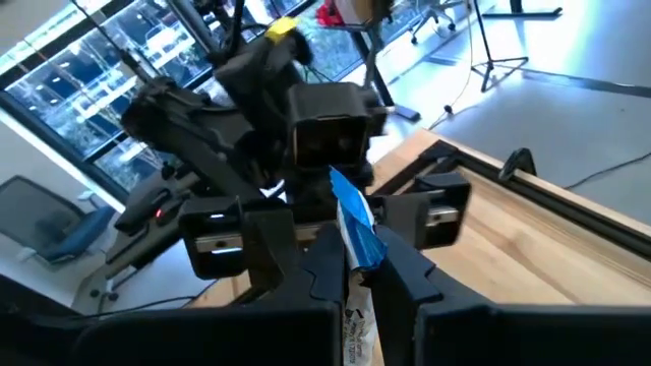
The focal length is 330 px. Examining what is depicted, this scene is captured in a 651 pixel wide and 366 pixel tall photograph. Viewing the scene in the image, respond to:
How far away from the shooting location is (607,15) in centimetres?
218.1

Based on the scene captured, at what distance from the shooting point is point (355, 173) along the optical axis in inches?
8.60

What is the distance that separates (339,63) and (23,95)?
276.5 centimetres

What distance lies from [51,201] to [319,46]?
275.1 centimetres

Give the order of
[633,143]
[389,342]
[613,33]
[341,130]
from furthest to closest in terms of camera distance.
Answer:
[613,33], [633,143], [341,130], [389,342]

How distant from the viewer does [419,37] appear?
3.469 metres

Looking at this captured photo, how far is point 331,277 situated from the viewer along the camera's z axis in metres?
0.070

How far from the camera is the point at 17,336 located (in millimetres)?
459

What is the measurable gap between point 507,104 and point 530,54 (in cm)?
56.3

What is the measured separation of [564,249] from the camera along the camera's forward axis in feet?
1.445

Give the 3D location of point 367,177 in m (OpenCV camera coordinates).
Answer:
(0.025, -0.004, 0.227)

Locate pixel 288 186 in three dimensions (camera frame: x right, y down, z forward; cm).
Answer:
(-2.8, 0.2, 21.2)

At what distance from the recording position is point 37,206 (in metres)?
2.630

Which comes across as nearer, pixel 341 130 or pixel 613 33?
pixel 341 130

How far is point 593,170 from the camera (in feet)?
4.763

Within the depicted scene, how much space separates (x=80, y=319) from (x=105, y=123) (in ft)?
10.183

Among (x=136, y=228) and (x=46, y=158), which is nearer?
(x=136, y=228)
